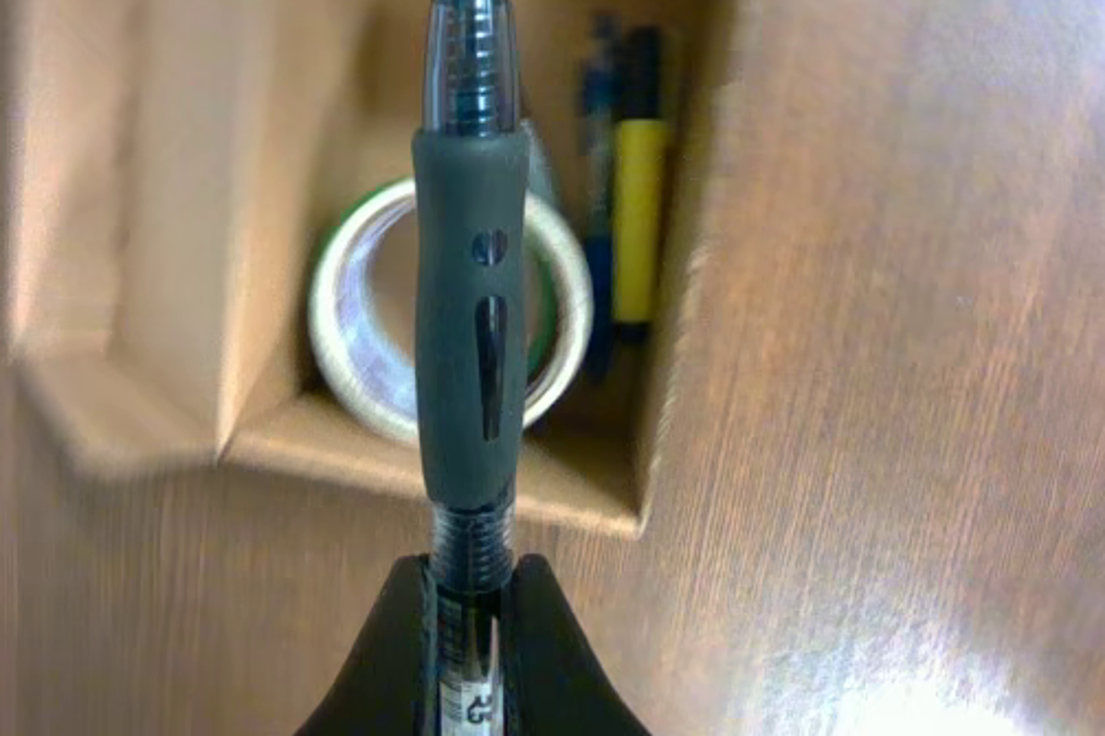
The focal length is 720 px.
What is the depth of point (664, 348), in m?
0.26
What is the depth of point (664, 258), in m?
0.27
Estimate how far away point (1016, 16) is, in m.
0.26
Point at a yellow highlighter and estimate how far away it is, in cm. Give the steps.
Position in the image: (640, 141)
Edges: (636, 339), (645, 27)
Span in pixels = √((645 - 636)² + (339 - 27)²) = 312 px
True span ≈ 11.8 cm
Depth = focal length · true span / span in pixels = 720 · 11.8 / 312 = 27.2 cm
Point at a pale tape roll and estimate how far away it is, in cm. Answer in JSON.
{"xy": [365, 370], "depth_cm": 25.6}
